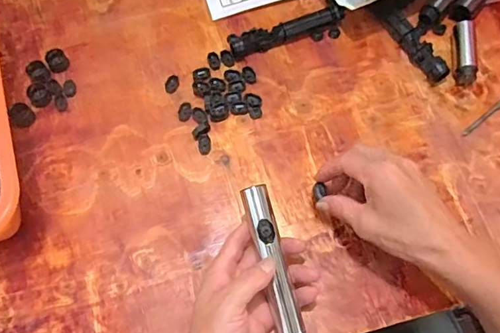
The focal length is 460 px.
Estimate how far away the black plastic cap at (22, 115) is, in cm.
53.8
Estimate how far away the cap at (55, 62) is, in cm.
57.0
